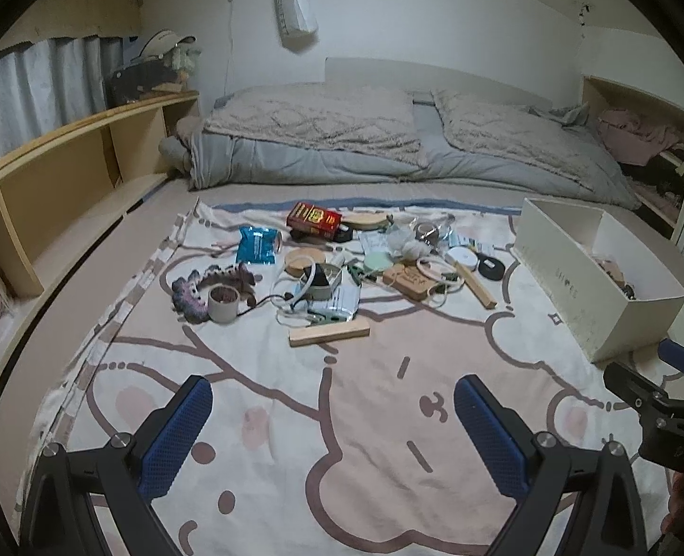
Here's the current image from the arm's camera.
farther from camera (the spot at pixel <177, 206> vs the spot at pixel <262, 225>): The spot at pixel <177, 206>
depth at the spot at pixel <392, 461>: 21.8 cm
the spot at pixel <258, 184> distance from viewpoint: 81.0 cm
the spot at pixel <382, 439> distance to camera: 23.6 cm
measured depth of the spot at pixel <218, 262>: 46.0 cm
direct distance the spot at pixel <262, 225>–the spot at pixel <546, 118>: 140.8 cm
